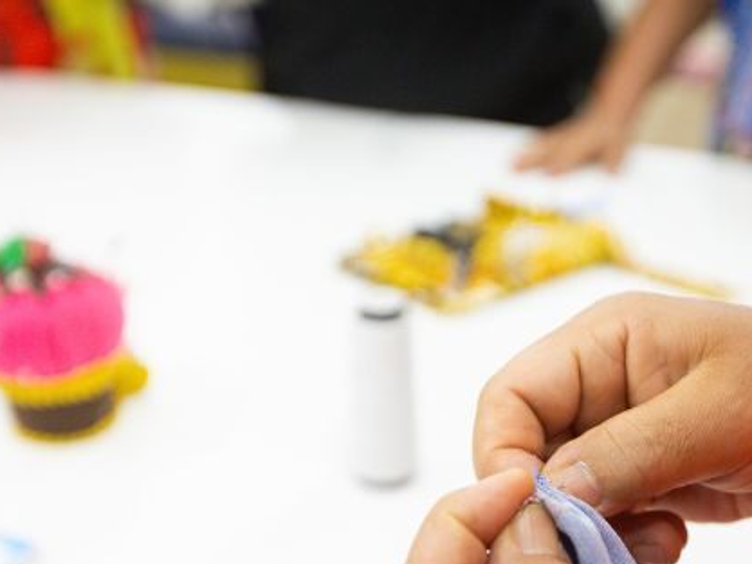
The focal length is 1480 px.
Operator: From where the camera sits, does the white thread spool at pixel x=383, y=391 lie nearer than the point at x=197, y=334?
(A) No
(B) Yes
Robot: (B) Yes
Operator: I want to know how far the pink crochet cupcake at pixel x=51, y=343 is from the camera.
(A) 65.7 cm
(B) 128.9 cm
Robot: (A) 65.7 cm
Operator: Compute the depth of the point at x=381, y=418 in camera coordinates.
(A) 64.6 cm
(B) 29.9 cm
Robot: (A) 64.6 cm
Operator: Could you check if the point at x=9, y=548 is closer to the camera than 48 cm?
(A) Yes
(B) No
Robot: (B) No
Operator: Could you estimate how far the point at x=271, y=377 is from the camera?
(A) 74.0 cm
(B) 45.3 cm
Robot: (A) 74.0 cm
